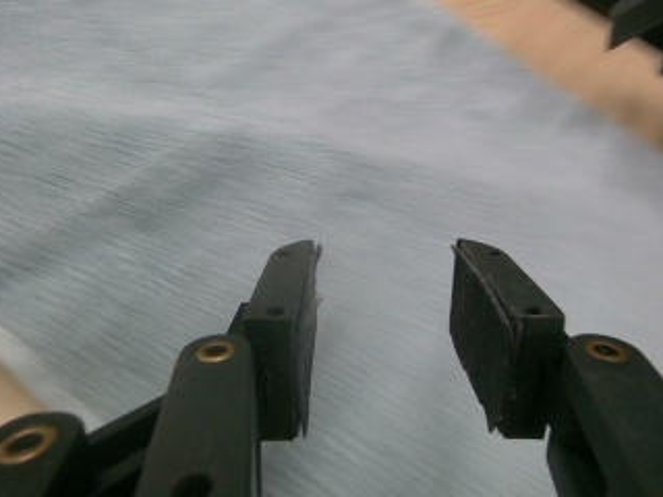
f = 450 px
Seen from the camera, the point at (326, 119) lies at a depth of 268 mm.
The estimated depth of the point at (411, 75) from the camera is 328 mm.
The depth at the point at (357, 442) is 159 mm.
Between the point at (276, 363) and the point at (351, 241), the object deeper in the scene is the point at (351, 241).
The actual distance between the point at (326, 119) and the point at (351, 241) is close to 91 mm.
